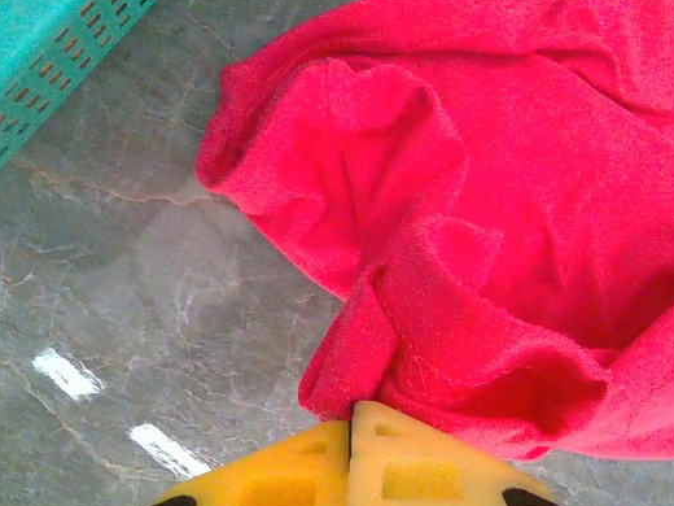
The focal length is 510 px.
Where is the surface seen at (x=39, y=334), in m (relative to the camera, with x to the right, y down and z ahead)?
(-0.117, 0.032, 0.200)

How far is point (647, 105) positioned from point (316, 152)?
0.142 meters

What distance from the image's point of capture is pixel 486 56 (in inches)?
8.09

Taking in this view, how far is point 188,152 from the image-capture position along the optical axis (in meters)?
0.207

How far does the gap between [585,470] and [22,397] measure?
24.3 cm

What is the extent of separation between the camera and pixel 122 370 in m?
0.205

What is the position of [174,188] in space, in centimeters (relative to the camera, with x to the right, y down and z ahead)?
(-6.6, -2.6, 20.7)

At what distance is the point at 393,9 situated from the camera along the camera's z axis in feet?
0.628

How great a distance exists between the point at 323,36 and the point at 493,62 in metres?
0.070

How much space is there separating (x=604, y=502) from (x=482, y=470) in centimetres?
21.4

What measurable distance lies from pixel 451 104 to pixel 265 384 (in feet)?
0.451

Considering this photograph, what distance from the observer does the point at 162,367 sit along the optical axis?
20.7 cm

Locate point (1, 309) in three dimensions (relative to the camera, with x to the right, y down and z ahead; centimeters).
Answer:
(-13.0, 2.2, 19.8)

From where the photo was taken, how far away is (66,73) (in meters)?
0.174

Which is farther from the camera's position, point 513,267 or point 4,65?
point 513,267

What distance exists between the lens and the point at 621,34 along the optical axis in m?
0.208

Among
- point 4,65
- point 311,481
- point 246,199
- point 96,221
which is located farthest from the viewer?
point 96,221

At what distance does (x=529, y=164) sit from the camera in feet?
0.666

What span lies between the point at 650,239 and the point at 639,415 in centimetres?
7.0

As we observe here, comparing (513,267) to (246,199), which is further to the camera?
(513,267)

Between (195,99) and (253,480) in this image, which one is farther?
(195,99)

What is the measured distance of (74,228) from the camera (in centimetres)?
20.2

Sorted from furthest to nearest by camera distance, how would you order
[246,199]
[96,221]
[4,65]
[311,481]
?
[96,221]
[246,199]
[4,65]
[311,481]
